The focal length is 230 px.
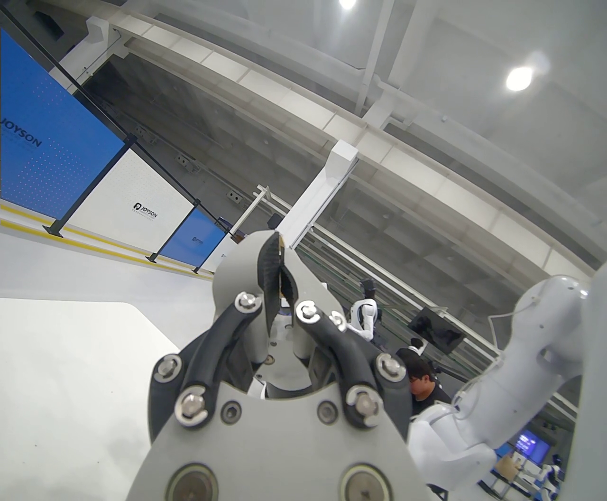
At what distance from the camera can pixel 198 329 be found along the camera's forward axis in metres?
2.46

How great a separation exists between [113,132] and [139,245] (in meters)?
1.60

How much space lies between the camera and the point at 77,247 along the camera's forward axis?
6.595 ft

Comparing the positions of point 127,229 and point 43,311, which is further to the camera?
point 127,229

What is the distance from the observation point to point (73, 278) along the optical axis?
161.7 cm

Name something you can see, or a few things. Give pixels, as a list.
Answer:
- thin yellowish metal key [282,241]

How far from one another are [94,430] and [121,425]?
4.1 centimetres

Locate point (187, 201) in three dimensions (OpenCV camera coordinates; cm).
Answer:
(-147.1, -76.2, 330.0)

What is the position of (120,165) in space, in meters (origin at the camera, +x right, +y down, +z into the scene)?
(-1.619, -0.855, 2.129)

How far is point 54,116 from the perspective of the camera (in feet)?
4.74

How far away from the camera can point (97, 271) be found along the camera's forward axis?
77.56 inches

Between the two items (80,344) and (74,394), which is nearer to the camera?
(74,394)

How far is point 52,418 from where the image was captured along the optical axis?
249 mm

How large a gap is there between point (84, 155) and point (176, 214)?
152.2 centimetres

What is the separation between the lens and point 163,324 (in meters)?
2.04

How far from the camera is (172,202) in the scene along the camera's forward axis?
10.070ft

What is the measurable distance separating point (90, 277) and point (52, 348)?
1.92m
